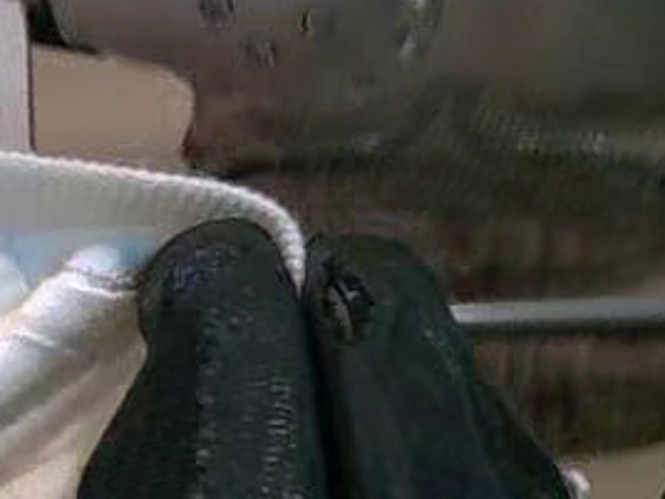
**Question:** please estimate depth for the surface at (x=219, y=202)
Measure in millimeters. No need to be exact. Leave out the unit.
**Answer:** 98

**Question:** Estimate the camera's range to the surface at (x=21, y=247). Measure in millimeters. No need to be exact. Leave out the unit.
**Answer:** 105

**Question:** Checking: how far is the surface at (x=177, y=227) from my camera right now? Measure in millimeters. No need to be exact. Leave out the unit.
**Answer:** 99

**Question:** distance camera the surface at (x=353, y=328)
Measure in millimeters. No need to be exact. Leave out the unit.
**Answer:** 78

**Question:** How far is the surface at (x=177, y=227) to the surface at (x=614, y=175)? Measure in millimeters. No need to be exact. Leave out the unit.
**Answer:** 794

**Question:** How far is the surface at (x=460, y=455) from me, looking through this camera? Measure in millimeters. No need to be exact. Leave out the unit.
**Answer:** 67

**Question:** Is the surface at (x=127, y=209) or is the surface at (x=614, y=175) the farther one from the camera?
**Answer:** surface at (x=614, y=175)

